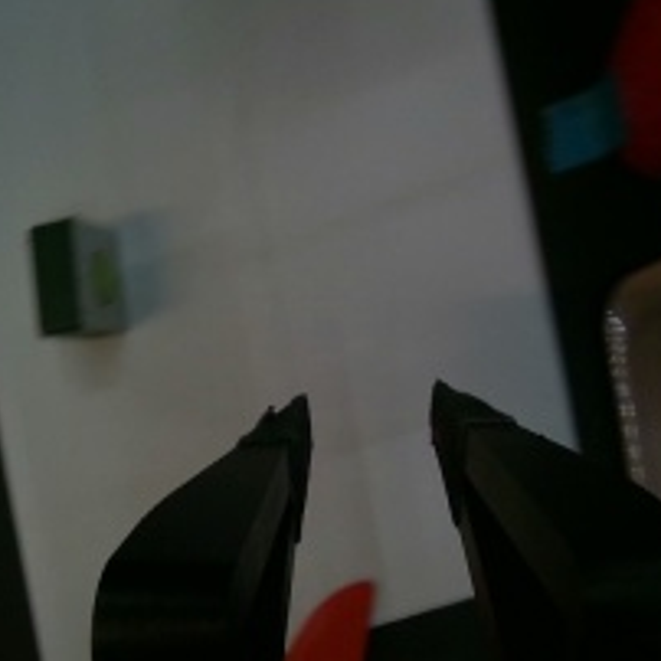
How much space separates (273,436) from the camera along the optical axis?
11.6 cm

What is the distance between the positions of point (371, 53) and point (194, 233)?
104mm

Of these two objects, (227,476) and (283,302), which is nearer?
(227,476)

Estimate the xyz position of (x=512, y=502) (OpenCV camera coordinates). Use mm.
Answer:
(33, 23, 90)

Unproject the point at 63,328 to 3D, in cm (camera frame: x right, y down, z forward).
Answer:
(-12.5, 0.0, 24.3)

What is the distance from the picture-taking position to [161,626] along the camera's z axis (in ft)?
0.227

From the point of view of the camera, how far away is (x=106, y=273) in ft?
0.837

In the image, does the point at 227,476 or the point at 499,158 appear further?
the point at 499,158

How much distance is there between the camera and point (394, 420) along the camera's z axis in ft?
0.766

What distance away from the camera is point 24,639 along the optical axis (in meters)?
0.270

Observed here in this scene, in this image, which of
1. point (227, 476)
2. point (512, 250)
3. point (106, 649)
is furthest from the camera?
point (512, 250)

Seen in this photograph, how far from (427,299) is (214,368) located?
0.342 feet

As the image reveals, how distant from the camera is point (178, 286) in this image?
0.253m

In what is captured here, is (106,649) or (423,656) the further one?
(423,656)

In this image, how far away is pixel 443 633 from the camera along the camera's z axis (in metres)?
0.238

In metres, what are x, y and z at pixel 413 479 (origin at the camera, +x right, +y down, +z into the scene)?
(0.038, 0.051, 0.233)

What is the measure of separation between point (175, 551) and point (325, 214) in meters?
0.176

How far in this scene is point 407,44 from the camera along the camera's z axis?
23.2 centimetres

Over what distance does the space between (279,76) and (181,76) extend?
0.158 feet

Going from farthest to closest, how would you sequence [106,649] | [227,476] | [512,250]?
[512,250]
[227,476]
[106,649]

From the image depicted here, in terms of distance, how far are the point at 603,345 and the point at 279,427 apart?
0.582ft

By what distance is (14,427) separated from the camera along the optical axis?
0.883 feet

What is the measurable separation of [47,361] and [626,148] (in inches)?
11.53
